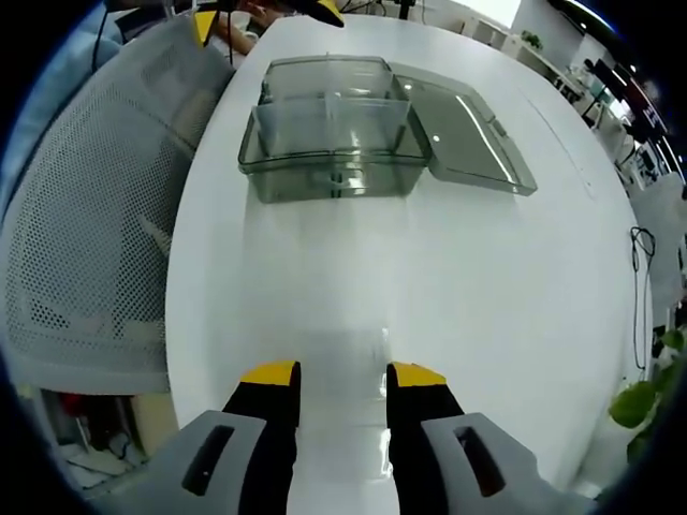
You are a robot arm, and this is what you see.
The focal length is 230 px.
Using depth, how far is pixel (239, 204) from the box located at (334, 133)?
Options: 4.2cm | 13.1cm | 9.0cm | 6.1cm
9.0cm

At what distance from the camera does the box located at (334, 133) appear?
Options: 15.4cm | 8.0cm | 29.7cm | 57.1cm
15.4cm

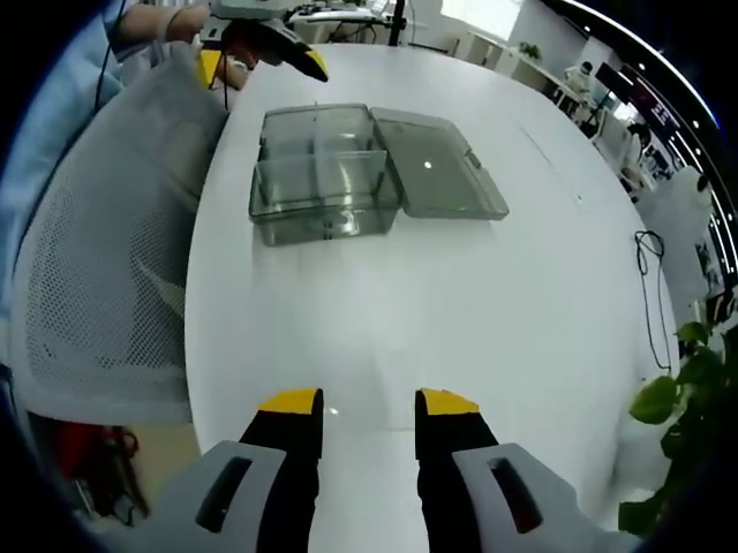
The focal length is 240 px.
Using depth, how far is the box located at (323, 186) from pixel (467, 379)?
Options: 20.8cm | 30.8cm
20.8cm

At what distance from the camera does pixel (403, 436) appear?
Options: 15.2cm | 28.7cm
15.2cm

